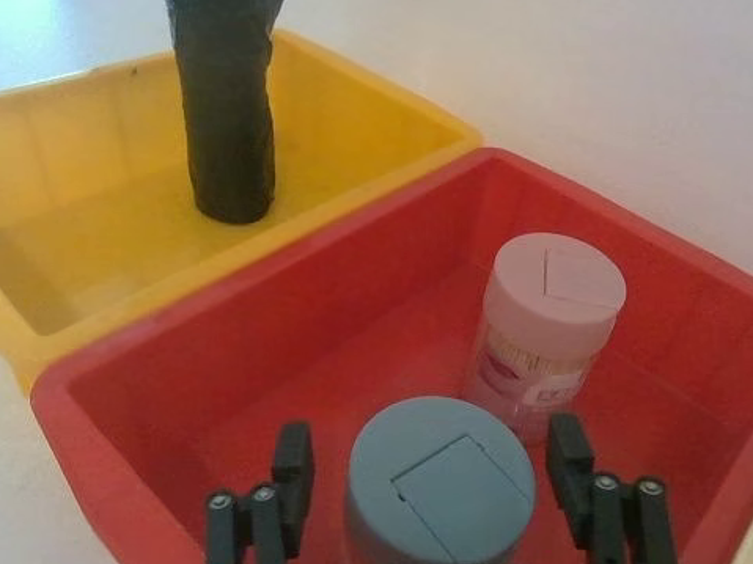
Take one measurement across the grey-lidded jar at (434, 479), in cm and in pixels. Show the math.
True span ≈ 4.9 cm
Endpoints: (348, 479), (535, 479)
Span in pixels = 535 − 348 = 187 px
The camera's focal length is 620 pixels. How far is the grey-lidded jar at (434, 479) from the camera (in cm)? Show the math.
Distance from the camera = focal length × true span ÷ span in pixels = 620 × 4.9 ÷ 187 = 16.2 cm
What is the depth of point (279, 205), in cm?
37.5
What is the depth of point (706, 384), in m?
0.29
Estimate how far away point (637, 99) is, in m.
0.31
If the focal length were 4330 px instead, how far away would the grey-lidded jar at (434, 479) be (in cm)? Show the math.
Distance from the camera = focal length × true span ÷ span in pixels = 4330 × 4.9 ÷ 187 = 113.5 cm
